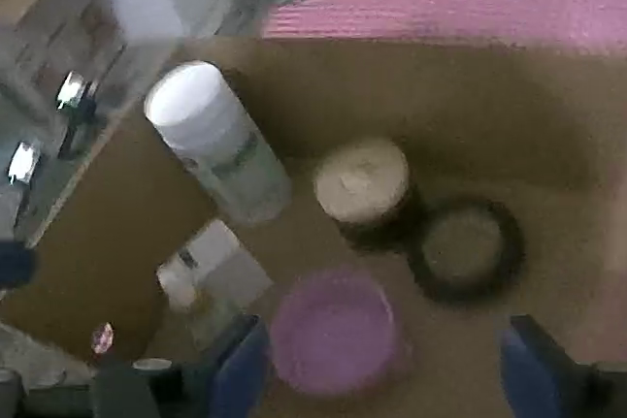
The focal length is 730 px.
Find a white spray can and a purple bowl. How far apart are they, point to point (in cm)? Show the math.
White spray can: at (216, 138), depth ≈ 43.0 cm
Purple bowl: at (335, 337), depth ≈ 40.1 cm
Gap across the image ≈ 13.4 cm
Depth gap = 43.0 − 40.1 = 2.9 cm
Straight-line distance = √(gap across the image² + depth gap²) = √(13.4² + 2.9²) = 13.7 cm
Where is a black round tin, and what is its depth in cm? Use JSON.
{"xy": [466, 249], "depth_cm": 42.6}
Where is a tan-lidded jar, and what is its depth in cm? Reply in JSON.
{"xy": [367, 186], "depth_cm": 42.4}
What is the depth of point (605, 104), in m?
0.353
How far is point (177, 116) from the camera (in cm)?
42.5
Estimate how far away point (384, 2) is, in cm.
62.5
